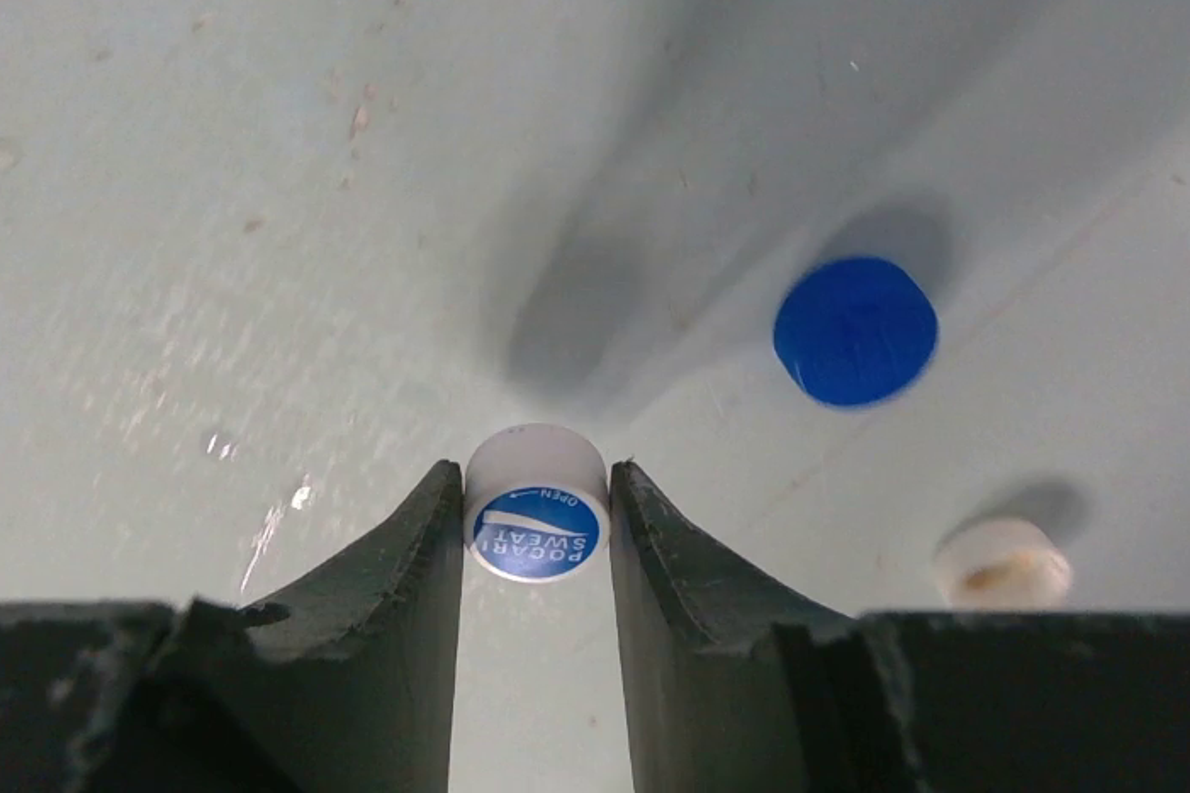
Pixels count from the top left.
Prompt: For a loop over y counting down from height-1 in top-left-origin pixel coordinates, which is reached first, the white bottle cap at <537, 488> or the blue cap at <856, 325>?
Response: the white bottle cap

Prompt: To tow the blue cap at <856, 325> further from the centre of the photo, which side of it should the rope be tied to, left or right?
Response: right

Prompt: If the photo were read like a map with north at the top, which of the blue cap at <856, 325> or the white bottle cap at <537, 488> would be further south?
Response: the white bottle cap

